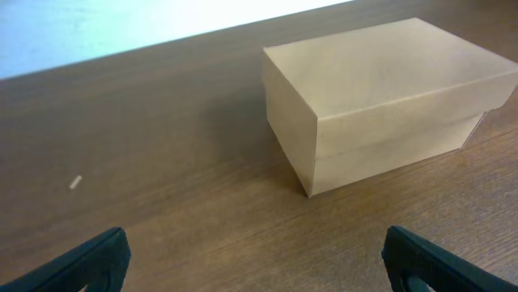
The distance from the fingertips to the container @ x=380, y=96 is 0.164 m.
